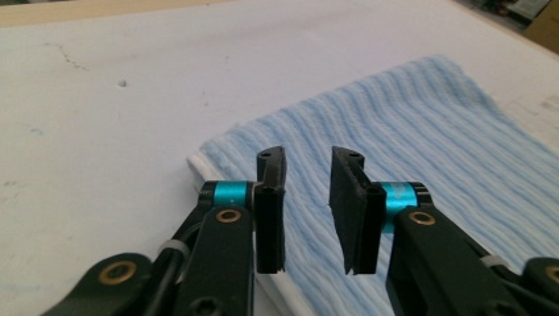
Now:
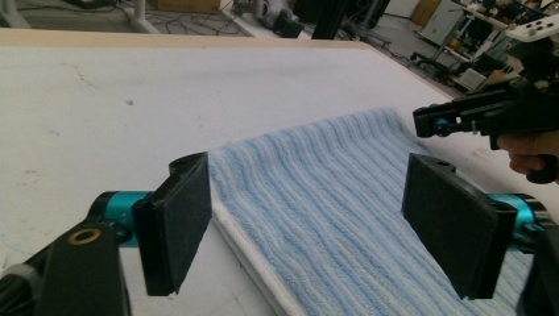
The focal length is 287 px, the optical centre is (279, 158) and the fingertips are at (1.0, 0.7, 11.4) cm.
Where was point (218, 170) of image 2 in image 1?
[223, 157]
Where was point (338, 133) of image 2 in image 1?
[372, 98]
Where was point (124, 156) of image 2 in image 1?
[118, 152]
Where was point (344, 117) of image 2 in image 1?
[379, 76]
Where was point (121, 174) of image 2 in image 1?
[115, 176]
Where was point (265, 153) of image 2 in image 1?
[284, 130]
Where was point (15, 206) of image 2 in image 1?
out of view
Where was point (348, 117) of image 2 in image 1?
[385, 75]
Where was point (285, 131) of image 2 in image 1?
[306, 101]
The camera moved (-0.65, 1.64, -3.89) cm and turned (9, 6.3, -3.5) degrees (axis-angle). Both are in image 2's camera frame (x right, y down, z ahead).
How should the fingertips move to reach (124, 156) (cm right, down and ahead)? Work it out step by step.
Match in image 1: (118, 152)
Lens distortion: small
Without the rotation = (118, 152) rotated by (-9, -6.3, 3.5) degrees = (72, 187)
Shift in x = 72 - 124 = -52 px
Pixels from centre = 72 - 279 = -207 px
Depth = (focal length · move right - pixels from centre · move ahead) / shift = (287 · (-0.65) - (-207) · (-3.89)) / (-52) = (-186.55 - 805.23) / (-52) = -991.78 / (-52) = 19.1 cm
Right of the camera = (x - centre x) · depth / focal length = (124 - 279) · 19.1 / 287 = -10.3 cm
Down from the camera = (y - centre y) · depth / focal length = (156 - 158) · 19.1 / 287 = -0.1 cm
From the fingertips = (right, down, depth) - fingertips = (-10.3, -0.1, 19.1) - (1.0, 0.7, 11.4) = (-11.3, -0.8, 7.7) cm
Would the fingertips close on that exact spot? no
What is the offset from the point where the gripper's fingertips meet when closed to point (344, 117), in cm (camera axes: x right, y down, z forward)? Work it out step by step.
Match in image 1: (379, 76)
Lens distortion: small, but there's too little parallax to triangulate reliably
Estimated depth ≈ 28.6 cm
Right of the camera = (x - centre x) · depth / focal length = (344 - 279) · 28.6 / 287 = 6.5 cm
Down from the camera = (y - centre y) · depth / focal length = (117 - 158) · 28.6 / 287 = -4.1 cm
From the fingertips = (right, down, depth) - fingertips = (6.5, -4.1, 28.6) - (1.0, 0.7, 11.4) = (5.5, -4.8, 17.2) cm
Would the fingertips close on that exact spot? no
